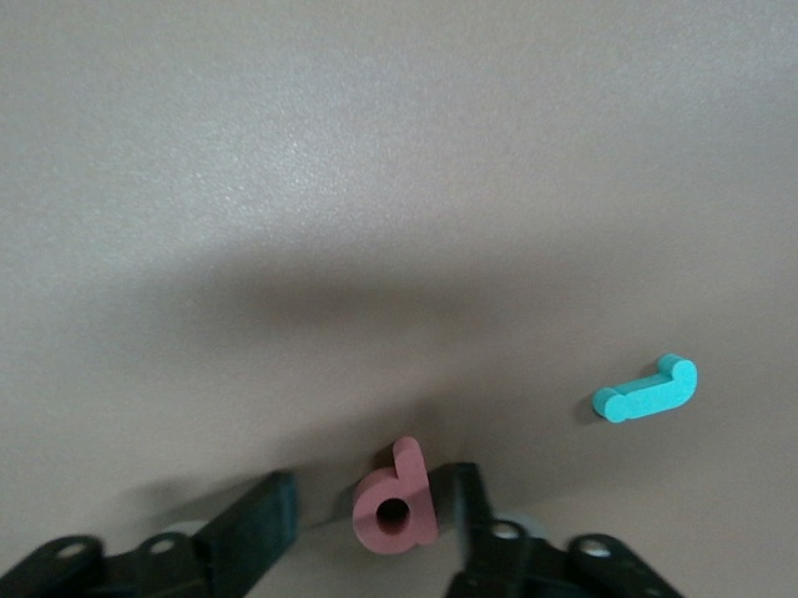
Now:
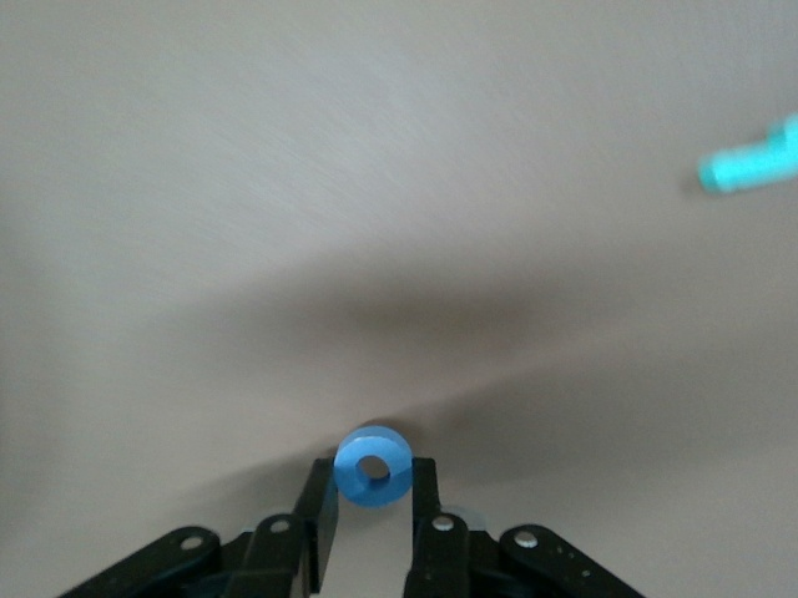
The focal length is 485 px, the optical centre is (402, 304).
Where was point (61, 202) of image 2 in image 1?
out of view
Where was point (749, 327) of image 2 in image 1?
[641, 544]
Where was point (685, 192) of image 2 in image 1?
[580, 422]
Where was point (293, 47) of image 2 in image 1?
[164, 288]
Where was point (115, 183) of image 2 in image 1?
out of view
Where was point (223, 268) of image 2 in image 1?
[84, 518]
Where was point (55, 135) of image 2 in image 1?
out of view
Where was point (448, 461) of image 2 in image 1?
out of view
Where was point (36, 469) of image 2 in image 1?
out of view
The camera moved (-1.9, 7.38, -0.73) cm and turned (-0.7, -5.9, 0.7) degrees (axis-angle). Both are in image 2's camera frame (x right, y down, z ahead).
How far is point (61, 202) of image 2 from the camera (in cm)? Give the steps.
Same point in image 1: out of view, so can't triangulate
Estimated depth: about 15.2 cm
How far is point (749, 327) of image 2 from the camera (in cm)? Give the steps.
Same point in image 1: (641, 544)
Lens distortion: small
Corrected for the turn = (641, 544) rotated by (0.7, 5.9, -0.7) degrees = (708, 547)
Parallax in y = 547 - 327 = 220 px
Pixels from centre = 547 - 304 = 243 px
Depth = (focal length * move down - pixels from centre * move ahead) / parallax = (485 * 7.38 - 243 * (-0.73)) / 220 = (3579.3 - (-177.39)) / 220 = 3756.69 / 220 = 17.1 cm
